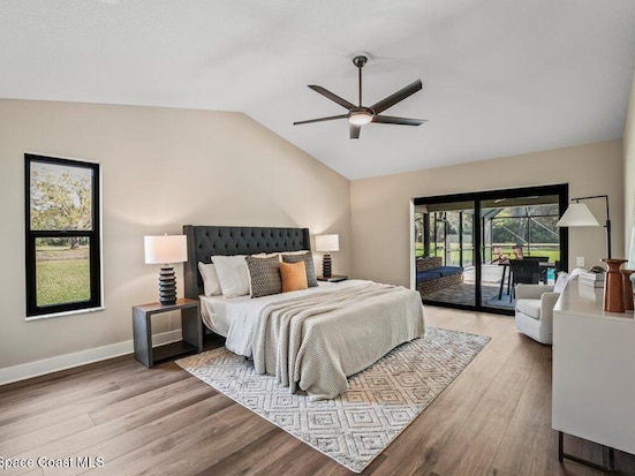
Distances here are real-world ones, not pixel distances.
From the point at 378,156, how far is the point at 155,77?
11.7ft

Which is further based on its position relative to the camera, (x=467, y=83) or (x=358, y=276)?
(x=358, y=276)

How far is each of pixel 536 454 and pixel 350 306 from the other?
1.72 meters

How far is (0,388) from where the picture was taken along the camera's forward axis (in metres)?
2.86

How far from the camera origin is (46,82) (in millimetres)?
2816

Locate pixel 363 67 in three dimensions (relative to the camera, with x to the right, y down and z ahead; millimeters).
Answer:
(463, -1703, 3311)

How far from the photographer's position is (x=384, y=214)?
20.9 feet

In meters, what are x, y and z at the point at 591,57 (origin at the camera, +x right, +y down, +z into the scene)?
(2.40, -1.58, 2.90)

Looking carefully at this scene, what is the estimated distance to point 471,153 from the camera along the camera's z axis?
16.7 ft

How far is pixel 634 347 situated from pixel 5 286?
4522 millimetres

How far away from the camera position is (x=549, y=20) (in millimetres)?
2543

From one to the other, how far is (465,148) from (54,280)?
538 centimetres

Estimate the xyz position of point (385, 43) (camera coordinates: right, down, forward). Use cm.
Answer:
(60, -171, 292)

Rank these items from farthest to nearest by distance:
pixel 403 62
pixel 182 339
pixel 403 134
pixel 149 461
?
pixel 403 134 > pixel 182 339 > pixel 403 62 > pixel 149 461

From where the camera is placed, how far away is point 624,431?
1628 millimetres

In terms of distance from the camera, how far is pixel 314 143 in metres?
5.49

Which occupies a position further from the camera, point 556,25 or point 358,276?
point 358,276

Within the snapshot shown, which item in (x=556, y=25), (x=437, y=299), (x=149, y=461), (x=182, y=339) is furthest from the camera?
(x=437, y=299)

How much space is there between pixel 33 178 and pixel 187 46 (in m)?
1.99

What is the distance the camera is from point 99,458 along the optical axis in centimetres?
197

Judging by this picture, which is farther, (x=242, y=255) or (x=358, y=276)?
(x=358, y=276)

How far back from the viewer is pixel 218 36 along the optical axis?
262cm

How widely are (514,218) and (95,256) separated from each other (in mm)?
5689
